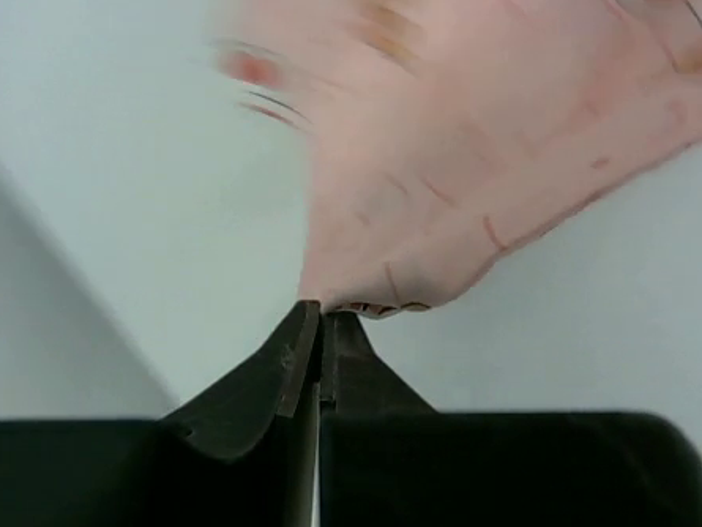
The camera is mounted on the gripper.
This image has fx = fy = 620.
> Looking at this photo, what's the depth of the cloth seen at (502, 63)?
20.2 centimetres
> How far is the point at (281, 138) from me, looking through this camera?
28.2 centimetres
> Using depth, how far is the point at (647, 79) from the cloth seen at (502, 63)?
4.5 centimetres
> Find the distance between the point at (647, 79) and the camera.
18.9 centimetres
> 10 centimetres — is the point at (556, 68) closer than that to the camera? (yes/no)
no
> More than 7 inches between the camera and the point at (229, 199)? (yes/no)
yes
